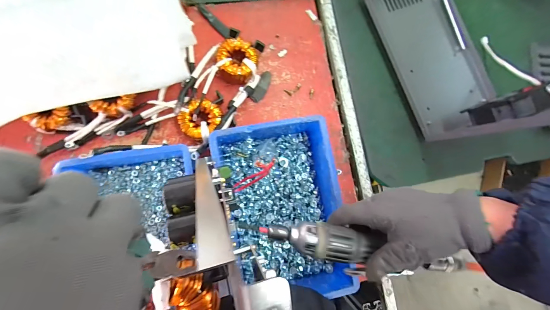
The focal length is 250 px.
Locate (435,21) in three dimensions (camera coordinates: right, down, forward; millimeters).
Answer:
(345, -288, 528)

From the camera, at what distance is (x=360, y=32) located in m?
0.532

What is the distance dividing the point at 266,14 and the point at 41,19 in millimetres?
379

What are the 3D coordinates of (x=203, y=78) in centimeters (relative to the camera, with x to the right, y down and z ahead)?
(-13.3, -14.2, 45.5)

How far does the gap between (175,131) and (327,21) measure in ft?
1.293

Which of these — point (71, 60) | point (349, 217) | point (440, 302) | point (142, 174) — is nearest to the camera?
point (349, 217)

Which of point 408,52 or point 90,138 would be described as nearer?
point 90,138

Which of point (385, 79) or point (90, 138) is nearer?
point (90, 138)

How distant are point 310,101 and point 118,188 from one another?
39.5 cm

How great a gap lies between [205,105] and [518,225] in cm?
43.2

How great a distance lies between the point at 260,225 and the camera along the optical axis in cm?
45.5

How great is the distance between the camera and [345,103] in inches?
20.06

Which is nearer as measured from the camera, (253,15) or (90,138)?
(90,138)

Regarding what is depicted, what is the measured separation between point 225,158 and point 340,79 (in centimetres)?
28.8

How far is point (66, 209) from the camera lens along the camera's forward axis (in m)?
0.100

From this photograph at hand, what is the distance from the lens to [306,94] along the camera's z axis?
0.513 m

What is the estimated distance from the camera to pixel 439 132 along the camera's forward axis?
49.0 cm

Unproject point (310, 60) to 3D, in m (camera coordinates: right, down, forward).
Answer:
(0.075, -0.201, 0.526)

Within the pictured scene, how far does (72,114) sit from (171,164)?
185mm

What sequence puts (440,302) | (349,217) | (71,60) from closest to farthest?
(349,217), (71,60), (440,302)

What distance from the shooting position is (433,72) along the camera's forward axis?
524 millimetres

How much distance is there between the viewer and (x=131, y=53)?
1.249ft

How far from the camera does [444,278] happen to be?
501 millimetres
